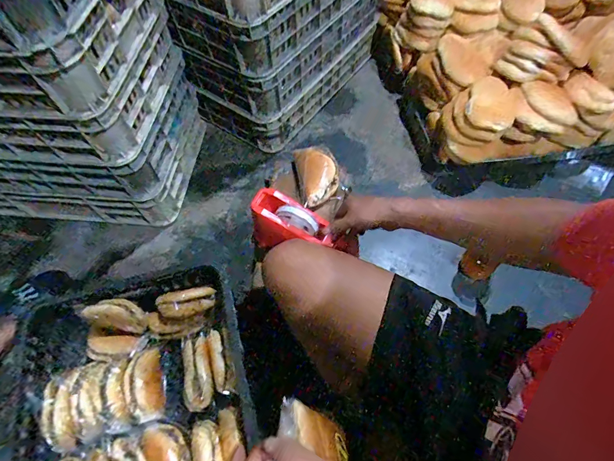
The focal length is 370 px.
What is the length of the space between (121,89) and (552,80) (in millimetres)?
1048

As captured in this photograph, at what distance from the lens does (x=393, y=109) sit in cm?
130.7

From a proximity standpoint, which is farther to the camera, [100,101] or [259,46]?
[259,46]

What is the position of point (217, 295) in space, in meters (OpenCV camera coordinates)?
(-0.198, 0.144, 0.813)

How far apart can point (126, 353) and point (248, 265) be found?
0.322 metres

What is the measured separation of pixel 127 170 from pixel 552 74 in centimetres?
108.2

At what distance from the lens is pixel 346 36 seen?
3.967ft

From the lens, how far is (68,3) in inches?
23.05

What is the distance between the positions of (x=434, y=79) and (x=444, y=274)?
561 mm

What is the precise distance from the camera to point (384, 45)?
51.40 inches

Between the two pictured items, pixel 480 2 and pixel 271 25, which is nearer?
pixel 271 25

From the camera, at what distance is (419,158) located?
113.9 cm

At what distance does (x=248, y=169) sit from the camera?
114.4 centimetres

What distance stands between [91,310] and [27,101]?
42.3 centimetres

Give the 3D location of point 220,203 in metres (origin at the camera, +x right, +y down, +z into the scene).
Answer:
(-0.260, -0.081, 1.098)

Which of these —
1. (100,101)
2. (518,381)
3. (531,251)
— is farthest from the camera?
(100,101)

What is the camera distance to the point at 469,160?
1.010 m

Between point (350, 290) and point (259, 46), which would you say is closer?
point (350, 290)

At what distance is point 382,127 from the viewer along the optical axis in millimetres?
1295

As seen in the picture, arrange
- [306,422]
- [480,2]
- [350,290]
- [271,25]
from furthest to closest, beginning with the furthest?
[480,2]
[271,25]
[350,290]
[306,422]

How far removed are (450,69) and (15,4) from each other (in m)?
0.962

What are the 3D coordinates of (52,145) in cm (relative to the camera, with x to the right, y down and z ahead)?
(-53.2, -17.8, 76.5)

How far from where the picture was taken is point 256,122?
1.087 meters
